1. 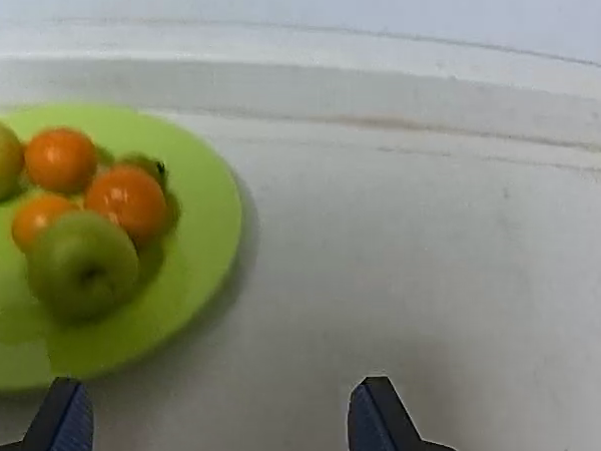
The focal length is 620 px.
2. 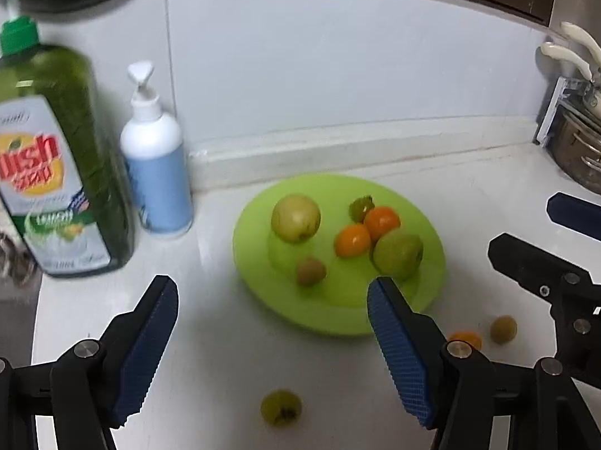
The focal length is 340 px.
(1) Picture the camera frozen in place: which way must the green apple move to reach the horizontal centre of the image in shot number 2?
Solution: Left
